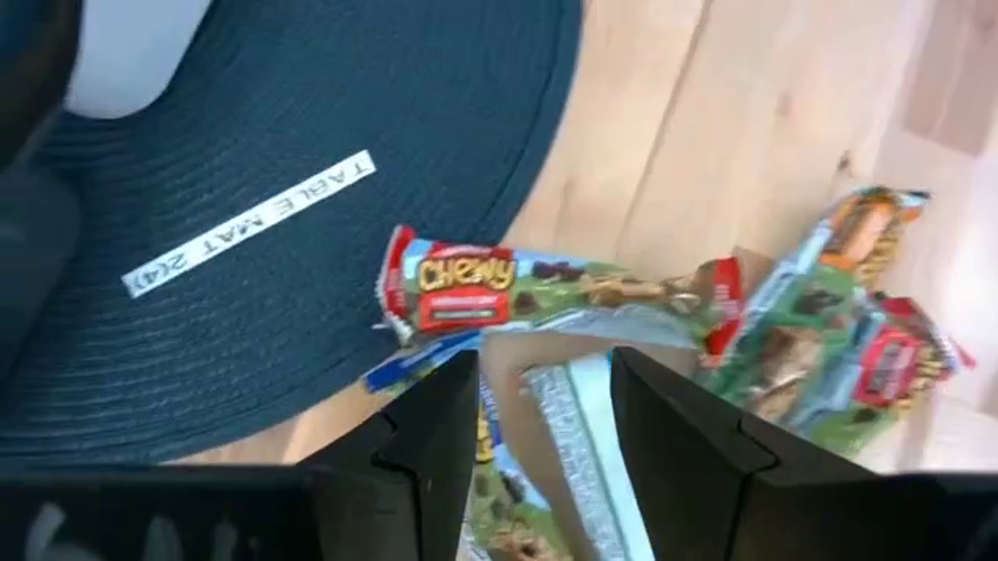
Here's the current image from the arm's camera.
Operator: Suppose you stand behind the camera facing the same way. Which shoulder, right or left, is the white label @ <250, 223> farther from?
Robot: Right
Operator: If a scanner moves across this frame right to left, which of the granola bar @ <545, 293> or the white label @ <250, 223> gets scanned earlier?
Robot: The granola bar
